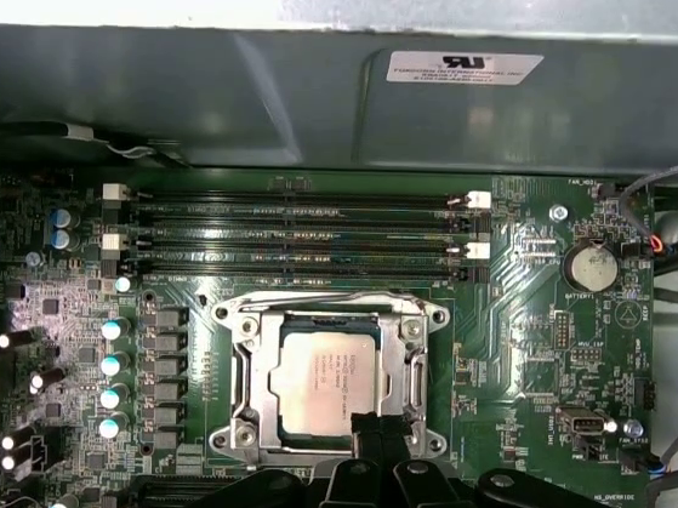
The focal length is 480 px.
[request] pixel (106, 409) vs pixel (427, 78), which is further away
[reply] pixel (106, 409)
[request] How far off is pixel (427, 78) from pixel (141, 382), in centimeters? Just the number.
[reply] 17.6
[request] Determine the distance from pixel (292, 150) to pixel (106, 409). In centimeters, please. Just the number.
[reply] 13.8
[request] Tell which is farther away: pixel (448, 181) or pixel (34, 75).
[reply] pixel (448, 181)
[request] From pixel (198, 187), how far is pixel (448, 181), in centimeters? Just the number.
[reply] 10.9
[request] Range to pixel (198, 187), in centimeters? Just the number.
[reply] 20.9
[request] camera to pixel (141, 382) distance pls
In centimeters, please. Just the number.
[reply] 21.0
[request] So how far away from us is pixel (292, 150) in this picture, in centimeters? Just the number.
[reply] 18.5
